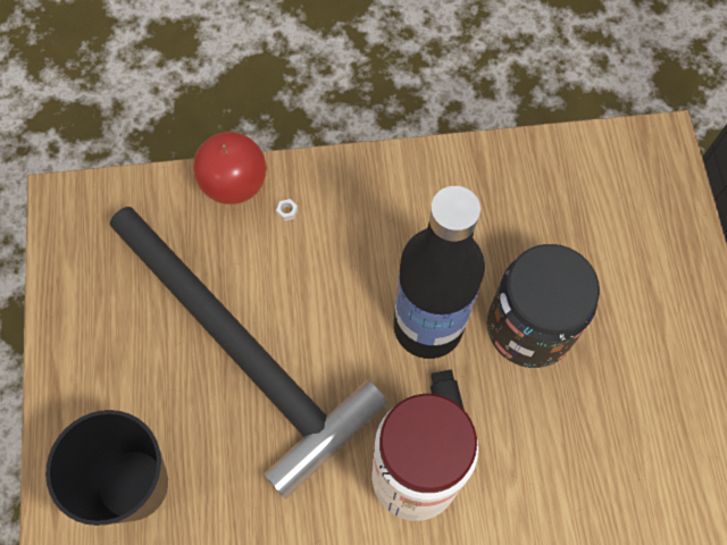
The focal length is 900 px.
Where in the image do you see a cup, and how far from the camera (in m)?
(107,469), 0.720 m

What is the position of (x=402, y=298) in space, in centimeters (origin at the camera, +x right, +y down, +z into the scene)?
(2.9, 1.9, 66.8)

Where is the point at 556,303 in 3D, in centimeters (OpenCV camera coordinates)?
(14.3, 2.3, 67.0)

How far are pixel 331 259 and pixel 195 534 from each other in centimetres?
25.3

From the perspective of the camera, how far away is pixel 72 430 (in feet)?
2.13

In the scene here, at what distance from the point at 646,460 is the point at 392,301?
0.24 metres

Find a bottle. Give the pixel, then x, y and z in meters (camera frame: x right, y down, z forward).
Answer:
(440,277), at (0.052, 0.003, 0.609)

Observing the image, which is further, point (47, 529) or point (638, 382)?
point (638, 382)

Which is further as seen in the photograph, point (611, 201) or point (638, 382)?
point (611, 201)

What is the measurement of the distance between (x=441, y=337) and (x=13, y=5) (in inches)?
57.15

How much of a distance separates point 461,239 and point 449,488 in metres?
0.16

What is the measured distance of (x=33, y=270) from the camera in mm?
786

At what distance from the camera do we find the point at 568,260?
2.239 feet

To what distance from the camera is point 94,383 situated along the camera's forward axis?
0.75m

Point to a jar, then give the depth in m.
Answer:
(543, 305), 0.669 m

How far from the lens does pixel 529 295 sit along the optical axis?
2.204ft

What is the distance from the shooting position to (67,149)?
5.515 ft

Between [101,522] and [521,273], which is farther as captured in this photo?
[521,273]

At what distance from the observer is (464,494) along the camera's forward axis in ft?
2.36

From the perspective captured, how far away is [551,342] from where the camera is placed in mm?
682
